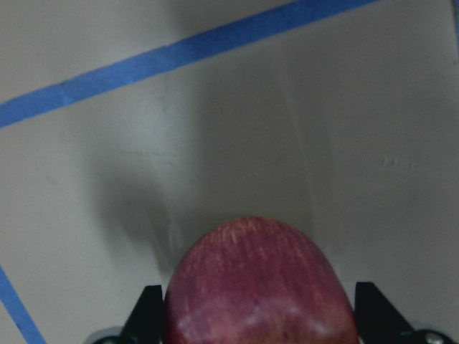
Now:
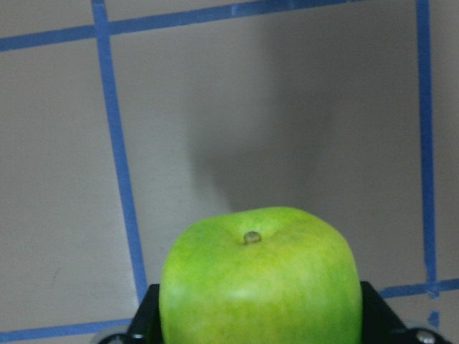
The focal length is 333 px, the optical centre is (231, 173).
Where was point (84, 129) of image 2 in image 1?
out of view
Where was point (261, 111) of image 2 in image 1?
out of view
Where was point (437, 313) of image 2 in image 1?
out of view
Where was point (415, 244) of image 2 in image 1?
out of view
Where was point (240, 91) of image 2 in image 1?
out of view
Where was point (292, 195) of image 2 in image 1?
out of view
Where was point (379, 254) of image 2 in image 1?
out of view
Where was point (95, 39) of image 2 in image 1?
out of view
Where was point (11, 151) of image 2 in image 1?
out of view
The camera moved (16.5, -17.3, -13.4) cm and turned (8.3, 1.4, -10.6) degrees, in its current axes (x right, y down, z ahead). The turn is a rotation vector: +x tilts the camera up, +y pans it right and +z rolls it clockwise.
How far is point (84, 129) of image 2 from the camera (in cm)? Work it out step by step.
Match in image 1: out of view, so can't triangulate
Depth ≈ 25.7 cm
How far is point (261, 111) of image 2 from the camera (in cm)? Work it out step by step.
Match in image 1: out of view, so can't triangulate
Depth ≈ 25.6 cm
